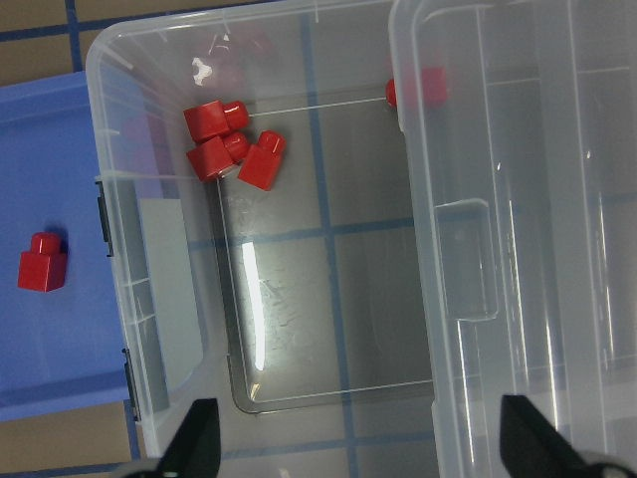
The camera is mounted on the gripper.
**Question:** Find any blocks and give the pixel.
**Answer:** <228, 145>

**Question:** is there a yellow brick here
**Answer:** No

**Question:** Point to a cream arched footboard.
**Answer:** Not in this picture

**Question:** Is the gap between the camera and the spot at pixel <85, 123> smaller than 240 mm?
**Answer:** No

